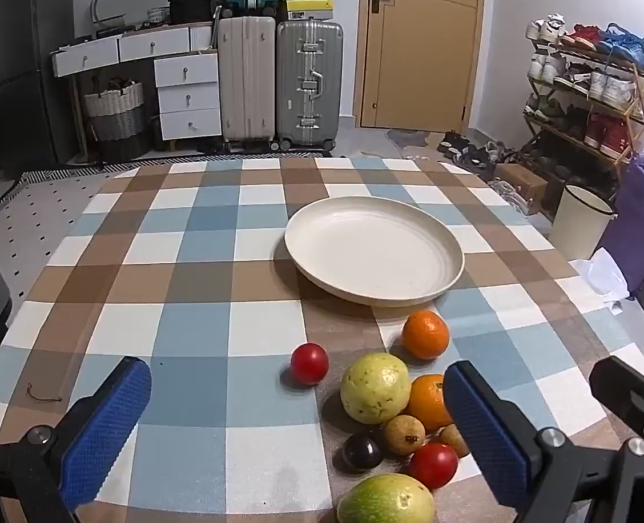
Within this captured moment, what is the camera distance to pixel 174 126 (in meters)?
1.643

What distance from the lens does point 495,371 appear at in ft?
0.872

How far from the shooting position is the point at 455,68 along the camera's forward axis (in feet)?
6.812

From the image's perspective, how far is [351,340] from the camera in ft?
0.947

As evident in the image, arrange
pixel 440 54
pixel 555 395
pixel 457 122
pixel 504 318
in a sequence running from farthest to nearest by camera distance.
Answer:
pixel 457 122 > pixel 440 54 > pixel 504 318 > pixel 555 395

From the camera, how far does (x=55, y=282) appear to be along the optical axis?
302 mm

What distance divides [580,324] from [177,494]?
1.356 feet

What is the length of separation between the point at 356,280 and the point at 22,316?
349mm

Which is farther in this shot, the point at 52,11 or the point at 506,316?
the point at 52,11

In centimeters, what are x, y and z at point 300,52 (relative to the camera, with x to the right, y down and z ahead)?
(-9.3, -102.5, 150.2)

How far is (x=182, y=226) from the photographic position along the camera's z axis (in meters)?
0.408

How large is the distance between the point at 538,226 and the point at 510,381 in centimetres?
139.4

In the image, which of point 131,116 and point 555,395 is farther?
point 131,116

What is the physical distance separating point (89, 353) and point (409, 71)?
7.912ft

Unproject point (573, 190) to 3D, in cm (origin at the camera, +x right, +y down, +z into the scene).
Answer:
(102.8, -28.2, 113.7)

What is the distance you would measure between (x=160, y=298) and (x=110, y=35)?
177.5 centimetres

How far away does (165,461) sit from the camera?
0.184 metres

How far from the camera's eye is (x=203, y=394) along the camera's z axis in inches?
9.12

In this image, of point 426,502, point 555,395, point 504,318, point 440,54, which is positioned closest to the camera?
point 426,502

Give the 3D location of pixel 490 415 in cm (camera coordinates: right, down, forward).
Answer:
(4.4, 4.0, 7.7)

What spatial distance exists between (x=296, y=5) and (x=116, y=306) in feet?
5.755

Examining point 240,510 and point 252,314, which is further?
point 252,314

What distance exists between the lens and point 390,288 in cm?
34.2
